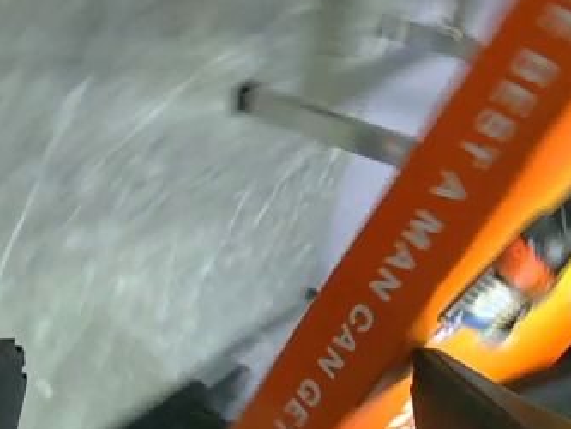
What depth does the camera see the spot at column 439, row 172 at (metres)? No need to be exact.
I'd say 0.13 m.
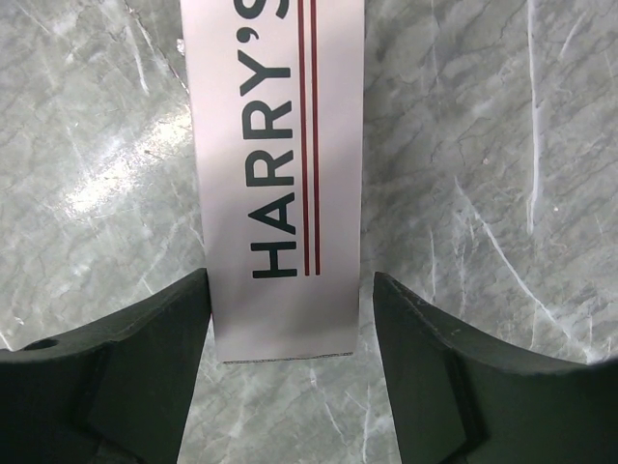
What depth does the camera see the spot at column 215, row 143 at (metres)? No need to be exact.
I'd say 0.12 m.
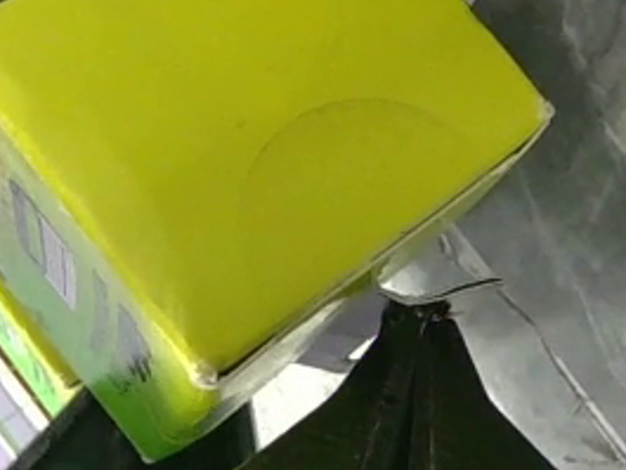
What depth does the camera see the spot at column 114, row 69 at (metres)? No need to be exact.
I'd say 0.10 m.
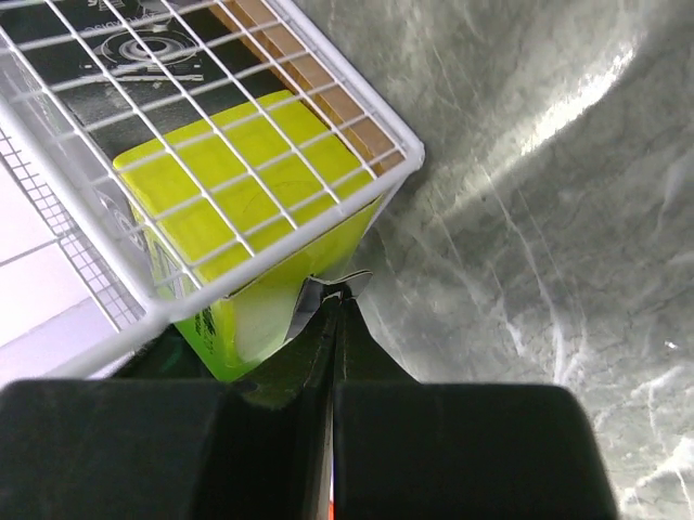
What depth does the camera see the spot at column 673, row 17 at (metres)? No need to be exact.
I'd say 0.07 m.
